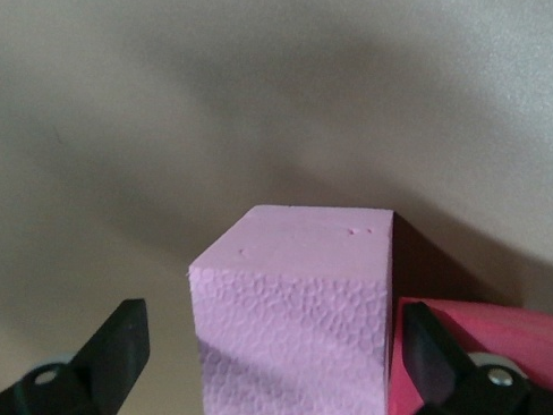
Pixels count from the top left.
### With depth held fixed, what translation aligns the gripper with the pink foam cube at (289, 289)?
0.6 cm right, 2.4 cm up.

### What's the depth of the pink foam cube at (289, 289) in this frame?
12.1 cm.

